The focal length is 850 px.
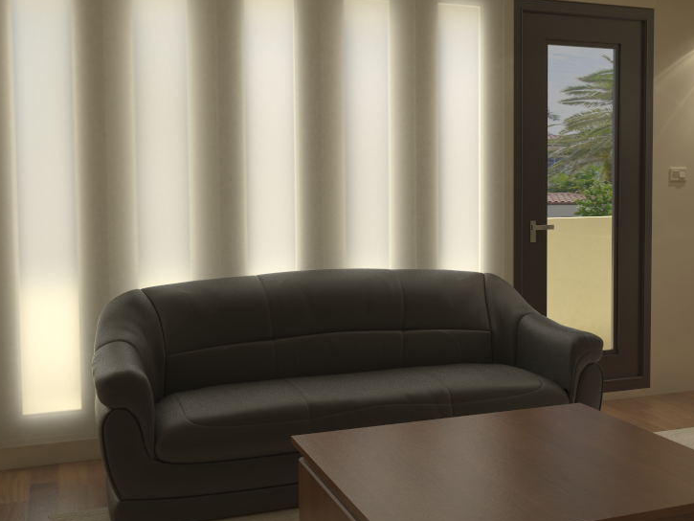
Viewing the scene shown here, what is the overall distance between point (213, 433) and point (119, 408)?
38cm

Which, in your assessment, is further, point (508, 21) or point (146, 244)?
point (508, 21)

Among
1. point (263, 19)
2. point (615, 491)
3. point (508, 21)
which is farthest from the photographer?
point (508, 21)

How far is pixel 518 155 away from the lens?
4.98 metres

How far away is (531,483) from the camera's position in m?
2.47

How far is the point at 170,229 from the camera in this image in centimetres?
437

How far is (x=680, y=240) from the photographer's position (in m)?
5.39

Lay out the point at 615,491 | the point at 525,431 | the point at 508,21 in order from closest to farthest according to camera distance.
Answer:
the point at 615,491, the point at 525,431, the point at 508,21

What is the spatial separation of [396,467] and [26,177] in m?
2.49

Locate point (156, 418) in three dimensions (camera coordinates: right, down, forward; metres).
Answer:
(-0.78, 0.65, 3.57)

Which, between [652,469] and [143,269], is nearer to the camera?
[652,469]

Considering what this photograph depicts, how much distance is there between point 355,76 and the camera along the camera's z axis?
4.61 m

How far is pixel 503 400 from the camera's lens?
3.86 m

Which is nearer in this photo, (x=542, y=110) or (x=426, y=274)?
(x=426, y=274)

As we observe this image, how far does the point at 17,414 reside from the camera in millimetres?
4220

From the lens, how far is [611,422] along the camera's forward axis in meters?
3.08

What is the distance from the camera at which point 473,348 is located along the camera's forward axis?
446 centimetres

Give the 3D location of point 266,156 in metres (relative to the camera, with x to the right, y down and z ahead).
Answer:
(-0.42, -0.55, 4.49)

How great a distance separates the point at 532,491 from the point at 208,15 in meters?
2.98

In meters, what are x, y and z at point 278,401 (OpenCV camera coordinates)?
(-0.29, 0.59, 3.60)

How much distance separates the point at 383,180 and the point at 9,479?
238 cm

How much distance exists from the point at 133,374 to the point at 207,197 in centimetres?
130

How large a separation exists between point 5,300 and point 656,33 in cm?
407
